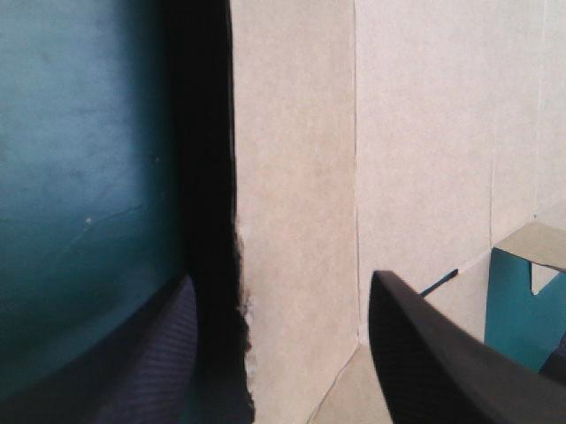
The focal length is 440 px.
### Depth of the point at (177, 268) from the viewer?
About 14.7 cm.

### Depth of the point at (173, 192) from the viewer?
About 14.3 cm.

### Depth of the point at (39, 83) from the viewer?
About 11.4 cm.

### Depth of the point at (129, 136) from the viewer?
About 13.4 cm.

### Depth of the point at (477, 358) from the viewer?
About 7.6 cm.

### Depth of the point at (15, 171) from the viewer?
About 11.3 cm.

